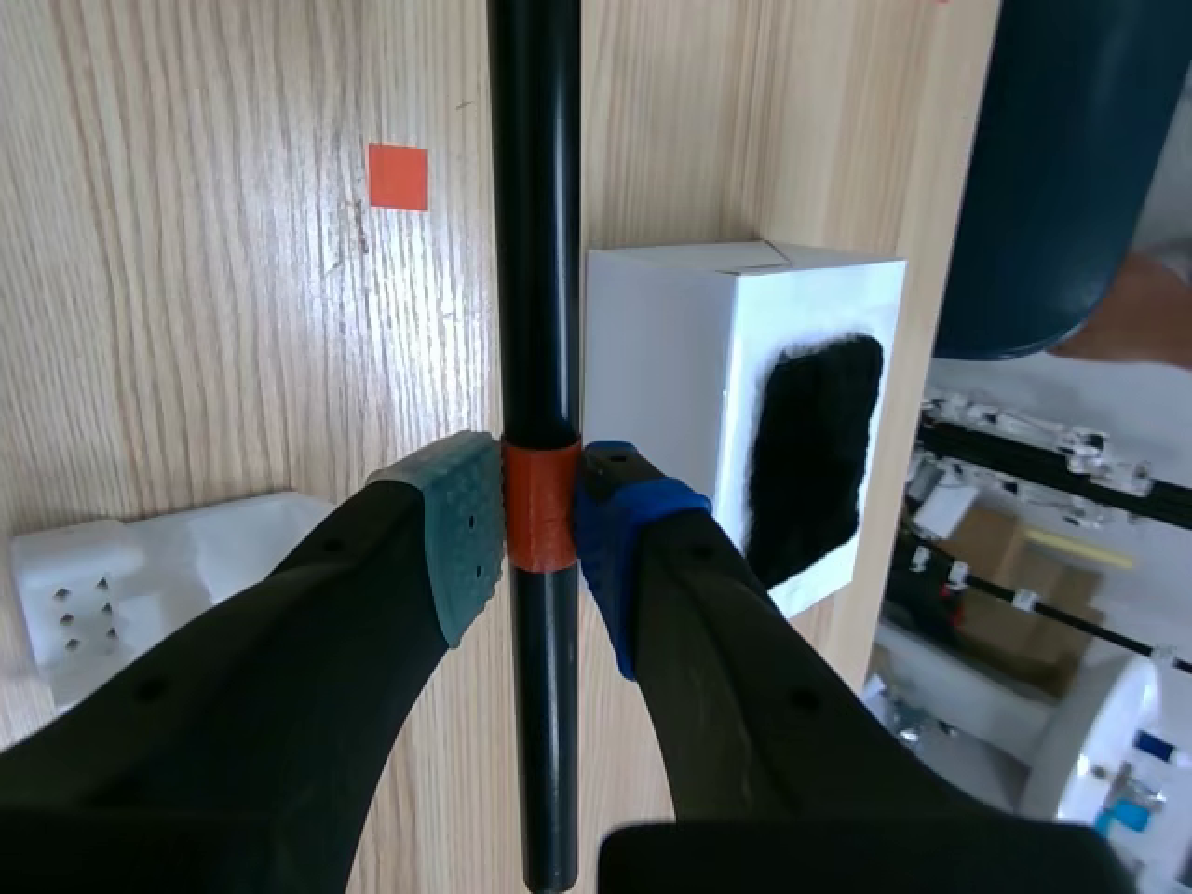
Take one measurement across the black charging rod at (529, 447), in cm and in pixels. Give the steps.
Physical size ~ 1.1 cm
Edge pixels: (503, 447), (578, 447)
Size in the image = 578 - 503 = 75 px
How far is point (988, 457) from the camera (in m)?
1.525
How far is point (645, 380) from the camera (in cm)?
27.1
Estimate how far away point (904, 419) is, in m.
0.499
